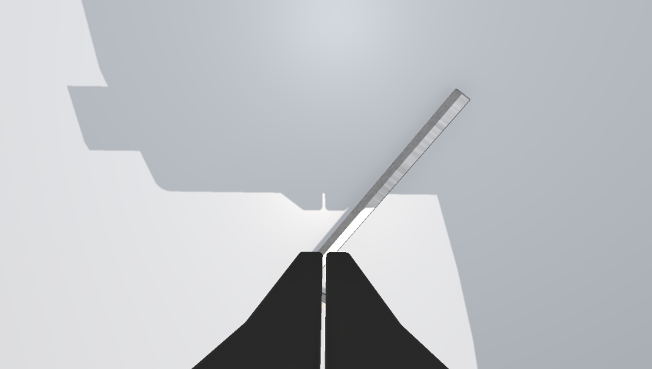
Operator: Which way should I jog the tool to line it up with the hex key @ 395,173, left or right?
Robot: right
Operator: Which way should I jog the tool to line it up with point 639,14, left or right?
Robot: right
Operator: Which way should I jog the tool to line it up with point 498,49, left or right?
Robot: right
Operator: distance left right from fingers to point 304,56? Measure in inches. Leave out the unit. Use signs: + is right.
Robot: -0.2
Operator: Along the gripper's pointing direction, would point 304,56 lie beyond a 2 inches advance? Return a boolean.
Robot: false
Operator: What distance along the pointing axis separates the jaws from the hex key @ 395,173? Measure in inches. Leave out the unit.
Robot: 0.6
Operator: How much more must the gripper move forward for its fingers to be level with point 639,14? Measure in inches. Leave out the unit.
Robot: 0.8
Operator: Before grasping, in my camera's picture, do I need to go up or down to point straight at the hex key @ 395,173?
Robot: up
